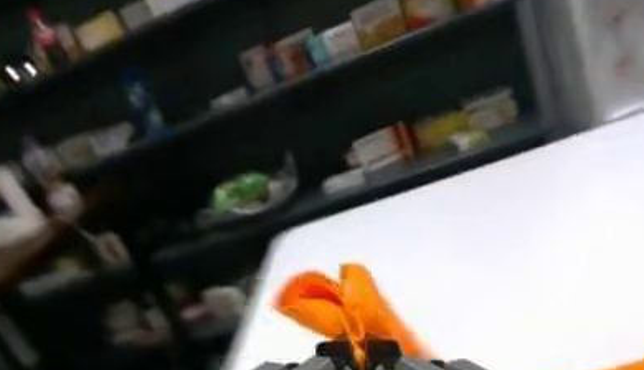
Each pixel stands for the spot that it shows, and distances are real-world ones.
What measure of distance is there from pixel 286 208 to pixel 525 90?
0.863 m

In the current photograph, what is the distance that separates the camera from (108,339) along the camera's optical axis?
2207 millimetres

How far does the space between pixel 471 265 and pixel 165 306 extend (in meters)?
1.529

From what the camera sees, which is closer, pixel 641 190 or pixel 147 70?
pixel 641 190

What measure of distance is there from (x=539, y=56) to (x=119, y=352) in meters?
1.880

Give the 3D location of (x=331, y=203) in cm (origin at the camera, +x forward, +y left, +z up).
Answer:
(170.1, -2.9, -6.1)

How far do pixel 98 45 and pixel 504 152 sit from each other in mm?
1290

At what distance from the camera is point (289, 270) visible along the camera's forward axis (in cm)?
60.7

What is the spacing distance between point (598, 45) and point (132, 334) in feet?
6.271

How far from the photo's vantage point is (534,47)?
5.497 ft

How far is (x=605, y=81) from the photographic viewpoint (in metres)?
1.432

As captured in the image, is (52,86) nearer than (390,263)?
No

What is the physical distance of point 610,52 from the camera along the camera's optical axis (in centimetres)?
140.8

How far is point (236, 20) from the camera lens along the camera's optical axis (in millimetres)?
1824

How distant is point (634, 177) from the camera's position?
19.75 inches

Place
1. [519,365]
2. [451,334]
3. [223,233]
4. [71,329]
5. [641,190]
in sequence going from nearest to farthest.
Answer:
1. [519,365]
2. [451,334]
3. [641,190]
4. [223,233]
5. [71,329]

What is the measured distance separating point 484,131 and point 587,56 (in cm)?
35.9

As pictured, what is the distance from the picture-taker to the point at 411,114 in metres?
1.848

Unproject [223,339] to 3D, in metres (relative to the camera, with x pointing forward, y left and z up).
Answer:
(1.930, 0.353, -0.556)

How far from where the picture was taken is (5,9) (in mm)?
1893

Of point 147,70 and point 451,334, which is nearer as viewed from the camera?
point 451,334

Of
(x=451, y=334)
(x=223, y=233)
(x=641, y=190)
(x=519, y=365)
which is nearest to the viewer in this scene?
(x=519, y=365)

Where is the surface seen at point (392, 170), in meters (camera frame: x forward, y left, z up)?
(1.731, -0.222, 0.042)
